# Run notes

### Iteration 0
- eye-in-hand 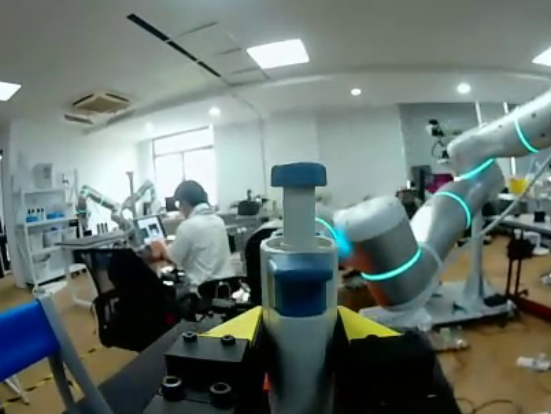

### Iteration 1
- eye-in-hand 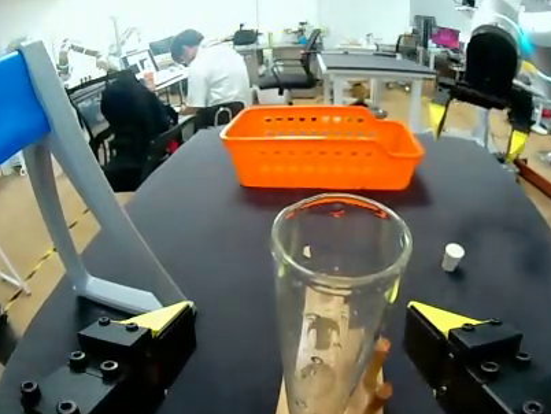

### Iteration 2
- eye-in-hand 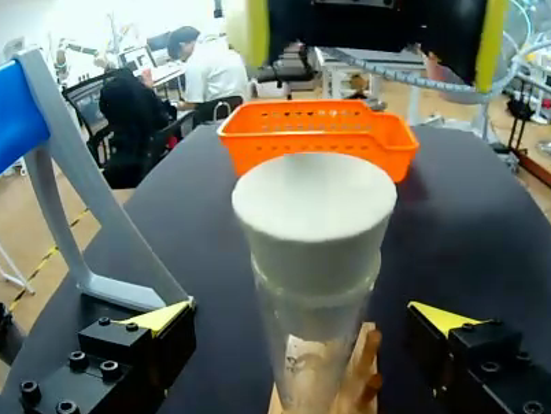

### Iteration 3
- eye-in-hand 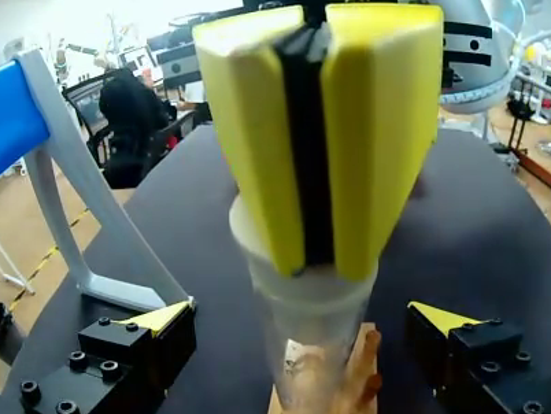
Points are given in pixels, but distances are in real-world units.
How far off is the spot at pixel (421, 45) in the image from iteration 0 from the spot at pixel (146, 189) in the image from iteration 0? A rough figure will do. approx. 3.7 m
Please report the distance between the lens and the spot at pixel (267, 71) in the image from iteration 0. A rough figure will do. approx. 3.5 m
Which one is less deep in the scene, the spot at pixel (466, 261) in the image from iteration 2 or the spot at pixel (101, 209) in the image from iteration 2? the spot at pixel (101, 209) in the image from iteration 2
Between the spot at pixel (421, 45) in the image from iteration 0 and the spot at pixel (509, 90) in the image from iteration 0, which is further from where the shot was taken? the spot at pixel (509, 90) in the image from iteration 0
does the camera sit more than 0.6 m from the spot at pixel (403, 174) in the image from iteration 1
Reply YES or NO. NO
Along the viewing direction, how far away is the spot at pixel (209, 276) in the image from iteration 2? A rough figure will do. approx. 0.3 m
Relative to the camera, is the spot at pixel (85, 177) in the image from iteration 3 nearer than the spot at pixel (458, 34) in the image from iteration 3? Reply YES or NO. NO
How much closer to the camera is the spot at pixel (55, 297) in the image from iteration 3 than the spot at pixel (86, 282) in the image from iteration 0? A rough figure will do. 3.3 m
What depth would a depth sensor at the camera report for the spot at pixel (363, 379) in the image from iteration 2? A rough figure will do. approx. 0.2 m
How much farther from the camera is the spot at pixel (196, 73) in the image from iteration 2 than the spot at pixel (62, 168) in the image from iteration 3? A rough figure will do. 1.3 m
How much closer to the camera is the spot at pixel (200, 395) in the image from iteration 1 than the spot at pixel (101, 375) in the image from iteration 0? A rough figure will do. 1.3 m
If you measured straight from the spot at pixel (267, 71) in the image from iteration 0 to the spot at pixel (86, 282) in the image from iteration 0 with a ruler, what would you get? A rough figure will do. approx. 3.9 m
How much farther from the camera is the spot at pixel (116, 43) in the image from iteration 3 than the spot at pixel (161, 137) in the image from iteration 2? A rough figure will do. 1.2 m
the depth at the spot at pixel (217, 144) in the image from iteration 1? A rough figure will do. approx. 0.6 m
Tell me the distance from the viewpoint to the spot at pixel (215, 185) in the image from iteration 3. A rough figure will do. approx. 0.5 m
